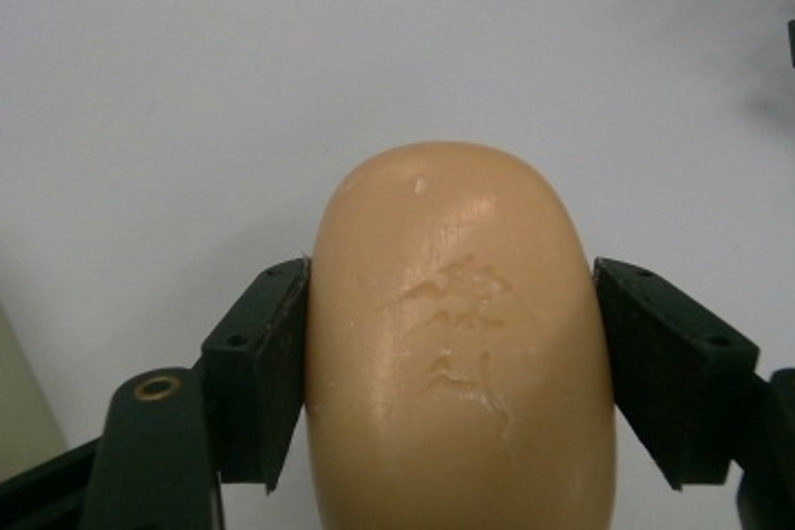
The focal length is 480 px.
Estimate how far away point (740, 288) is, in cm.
18.1
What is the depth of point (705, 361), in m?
0.066
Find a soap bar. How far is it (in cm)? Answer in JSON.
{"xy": [458, 400], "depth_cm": 7.4}
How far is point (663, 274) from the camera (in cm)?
18.3
